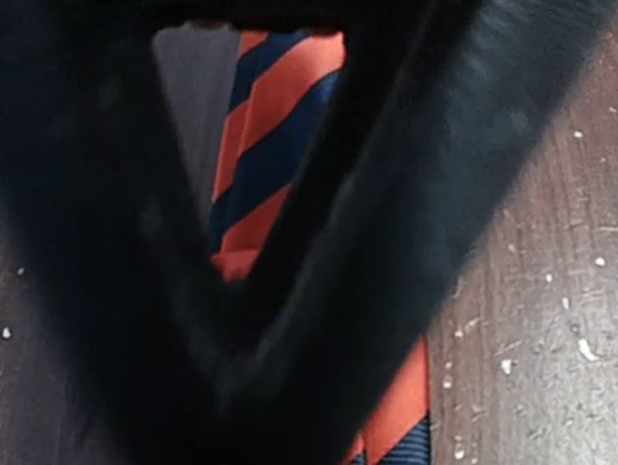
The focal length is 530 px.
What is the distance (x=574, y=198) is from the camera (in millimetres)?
138

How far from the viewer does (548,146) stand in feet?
0.488

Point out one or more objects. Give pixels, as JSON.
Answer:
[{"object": "striped tie", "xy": [270, 143]}]

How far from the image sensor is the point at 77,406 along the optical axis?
0.126 m

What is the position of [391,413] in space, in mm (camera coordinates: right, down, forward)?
(18, 39, 110)

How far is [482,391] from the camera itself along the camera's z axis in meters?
0.114

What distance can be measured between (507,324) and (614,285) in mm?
33

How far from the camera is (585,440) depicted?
103 mm

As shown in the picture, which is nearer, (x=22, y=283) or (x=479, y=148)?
(x=479, y=148)

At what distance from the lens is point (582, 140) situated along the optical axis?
0.486 ft

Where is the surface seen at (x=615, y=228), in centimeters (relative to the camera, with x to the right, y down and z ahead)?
(8.5, -0.3, 13.0)

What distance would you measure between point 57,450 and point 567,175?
6.35 inches

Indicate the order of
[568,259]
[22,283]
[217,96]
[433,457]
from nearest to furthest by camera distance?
[433,457] < [568,259] < [22,283] < [217,96]

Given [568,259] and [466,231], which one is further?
[568,259]

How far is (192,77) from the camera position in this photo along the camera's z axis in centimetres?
18.8

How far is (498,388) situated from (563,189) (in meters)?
0.062

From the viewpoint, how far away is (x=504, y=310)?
12.4cm

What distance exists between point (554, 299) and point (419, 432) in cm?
4.9
